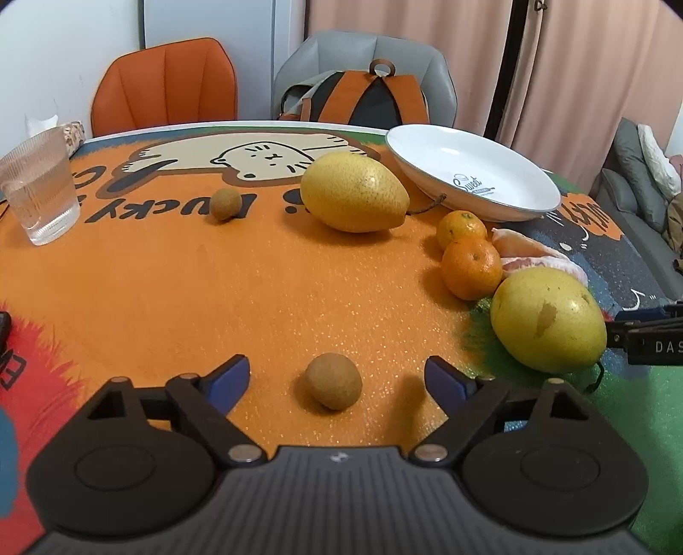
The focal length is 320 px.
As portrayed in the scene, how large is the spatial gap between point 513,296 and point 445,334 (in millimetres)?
50

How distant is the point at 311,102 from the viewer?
0.65 m

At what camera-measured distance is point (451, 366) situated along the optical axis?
0.407ft

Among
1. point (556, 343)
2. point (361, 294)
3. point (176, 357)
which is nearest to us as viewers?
point (556, 343)

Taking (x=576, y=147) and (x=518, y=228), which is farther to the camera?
(x=576, y=147)

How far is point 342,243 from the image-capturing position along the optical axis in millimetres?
242

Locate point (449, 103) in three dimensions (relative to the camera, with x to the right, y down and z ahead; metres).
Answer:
(0.272, -0.446, 0.652)

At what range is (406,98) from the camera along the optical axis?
0.63m

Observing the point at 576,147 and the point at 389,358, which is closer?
the point at 389,358

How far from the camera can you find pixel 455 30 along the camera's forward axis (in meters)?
1.02

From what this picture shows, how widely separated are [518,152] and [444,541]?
1.83 metres

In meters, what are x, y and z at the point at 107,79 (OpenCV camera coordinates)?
(-0.717, -0.641, 0.630)

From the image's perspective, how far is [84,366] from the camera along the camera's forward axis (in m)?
0.14

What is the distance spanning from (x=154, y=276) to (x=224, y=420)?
172 millimetres

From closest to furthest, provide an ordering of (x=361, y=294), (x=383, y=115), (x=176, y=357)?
(x=176, y=357) → (x=361, y=294) → (x=383, y=115)

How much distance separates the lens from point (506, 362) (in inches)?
6.92

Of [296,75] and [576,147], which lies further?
[576,147]

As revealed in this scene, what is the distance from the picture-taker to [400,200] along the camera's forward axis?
22.2 centimetres

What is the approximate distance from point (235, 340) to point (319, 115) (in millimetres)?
607

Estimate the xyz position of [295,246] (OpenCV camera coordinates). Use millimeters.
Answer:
(-32, -29, 235)

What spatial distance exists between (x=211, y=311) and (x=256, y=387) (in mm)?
60

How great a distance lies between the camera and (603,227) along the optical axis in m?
0.33

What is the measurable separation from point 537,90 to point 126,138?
1.70 metres
